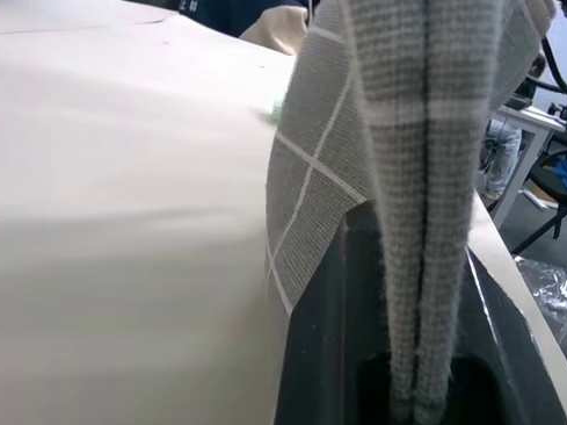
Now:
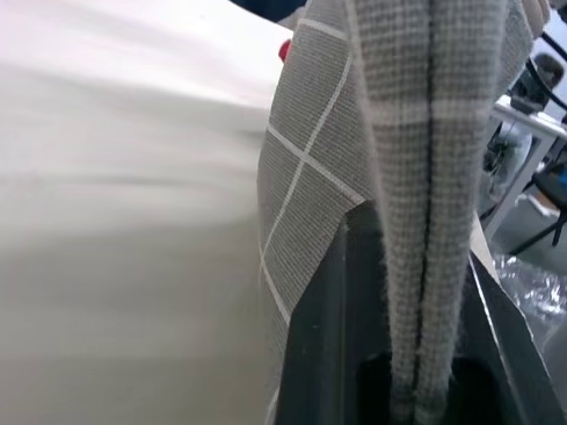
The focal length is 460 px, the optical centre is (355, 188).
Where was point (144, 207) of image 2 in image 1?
[98, 291]
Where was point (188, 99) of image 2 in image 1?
[155, 138]
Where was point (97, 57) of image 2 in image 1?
[45, 100]
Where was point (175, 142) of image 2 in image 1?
[140, 194]
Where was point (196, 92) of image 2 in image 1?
[164, 128]
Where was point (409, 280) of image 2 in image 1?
on the gripper
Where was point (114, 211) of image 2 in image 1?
[56, 305]
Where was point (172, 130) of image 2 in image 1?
[135, 180]
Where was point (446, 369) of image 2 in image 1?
on the gripper
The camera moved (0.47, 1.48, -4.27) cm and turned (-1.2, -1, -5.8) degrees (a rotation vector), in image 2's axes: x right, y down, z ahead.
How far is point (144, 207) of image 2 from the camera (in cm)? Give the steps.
Same point in image 1: (98, 291)
Lens distortion: small
Corrected for the turn = (98, 291) rotated by (1.2, 1, 5.8) degrees = (101, 254)
Parallax in y = 254 - 207 = 47 px
Pixels from centre = 254 - 188 = 66 px
Depth = (focal length * move down - pixels from centre * move ahead) / parallax = (460 * 1.48 - 66 * (-4.27)) / 47 = (680.8 - (-281.82)) / 47 = 962.62 / 47 = 20.5 cm
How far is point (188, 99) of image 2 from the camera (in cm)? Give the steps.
Same point in image 1: (155, 138)
Lens distortion: small
Corrected for the turn = (155, 138) rotated by (1.2, 1, 5.8) degrees = (170, 109)
Parallax in x = 170 - 188 = -18 px
Pixels from centre = 170 - 355 = -185 px
Depth = (focal length * move right - pixels from centre * move ahead) / parallax = (460 * 0.47 - (-185) * (-4.27)) / (-18) = (216.2 - 789.95) / (-18) = -573.75 / (-18) = 31.9 cm
